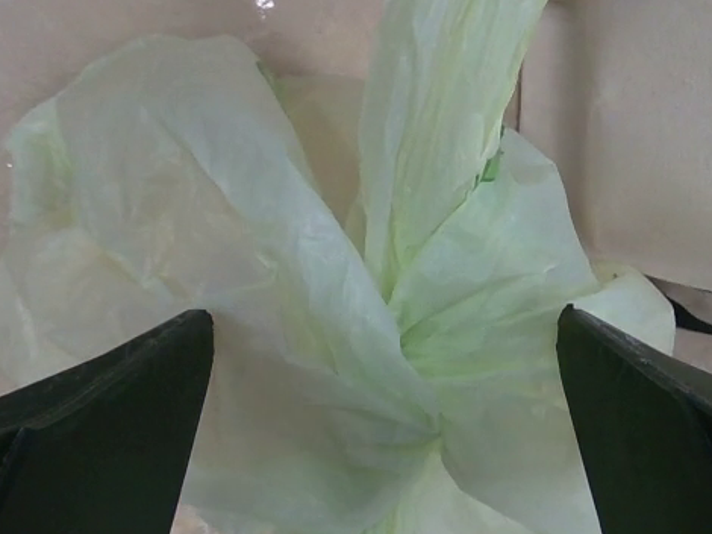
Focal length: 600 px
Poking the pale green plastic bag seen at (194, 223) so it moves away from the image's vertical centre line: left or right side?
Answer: Right
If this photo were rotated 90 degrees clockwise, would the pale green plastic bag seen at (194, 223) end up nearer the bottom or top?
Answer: Top
